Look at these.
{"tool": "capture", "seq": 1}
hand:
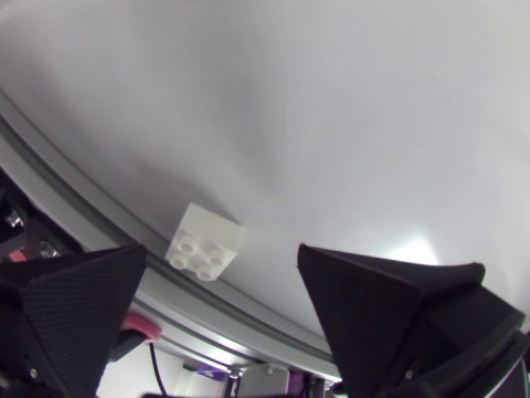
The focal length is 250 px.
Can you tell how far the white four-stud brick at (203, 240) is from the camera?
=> The camera is 0.107 metres from the white four-stud brick at (203, 240).
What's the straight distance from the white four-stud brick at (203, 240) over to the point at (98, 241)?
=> About 0.060 metres apart.
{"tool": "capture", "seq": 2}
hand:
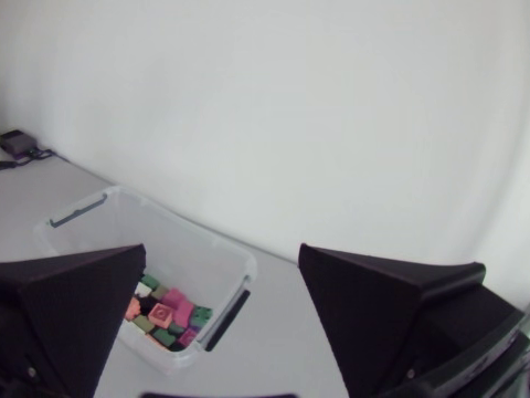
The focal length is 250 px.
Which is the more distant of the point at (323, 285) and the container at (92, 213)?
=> That would be the container at (92, 213).
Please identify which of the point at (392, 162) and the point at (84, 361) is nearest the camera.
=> Closer: the point at (84, 361)
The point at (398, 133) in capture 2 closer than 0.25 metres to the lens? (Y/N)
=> N
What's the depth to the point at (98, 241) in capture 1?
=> 0.109 metres from the camera.
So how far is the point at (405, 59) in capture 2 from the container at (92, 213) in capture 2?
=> Approximately 0.636 metres.
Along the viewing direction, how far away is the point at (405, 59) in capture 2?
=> Roughly 0.375 metres from the viewpoint.
